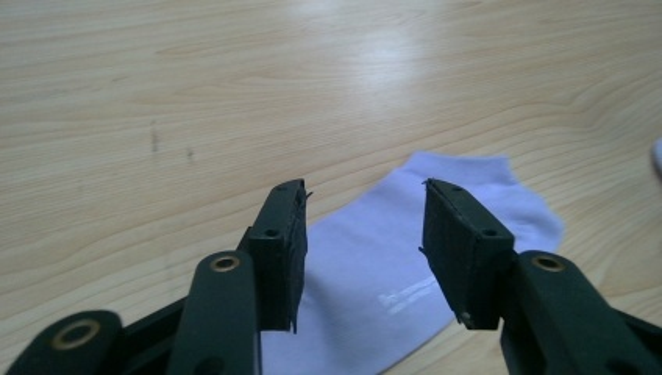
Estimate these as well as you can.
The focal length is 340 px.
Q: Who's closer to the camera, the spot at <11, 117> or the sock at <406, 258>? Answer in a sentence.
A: I'd say the sock at <406, 258>.
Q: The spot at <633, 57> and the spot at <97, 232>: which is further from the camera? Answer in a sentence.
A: It's the spot at <633, 57>.
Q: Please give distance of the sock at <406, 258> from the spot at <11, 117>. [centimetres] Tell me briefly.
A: About 27 centimetres.
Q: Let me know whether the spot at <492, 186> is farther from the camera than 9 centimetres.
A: Yep
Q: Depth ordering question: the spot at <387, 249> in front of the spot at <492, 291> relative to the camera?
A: Nope
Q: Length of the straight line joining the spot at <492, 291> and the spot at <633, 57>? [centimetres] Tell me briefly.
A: Around 37 centimetres.
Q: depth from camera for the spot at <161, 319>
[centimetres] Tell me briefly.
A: About 7 centimetres.
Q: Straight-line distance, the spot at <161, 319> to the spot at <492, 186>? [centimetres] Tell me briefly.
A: About 19 centimetres, straight-line.
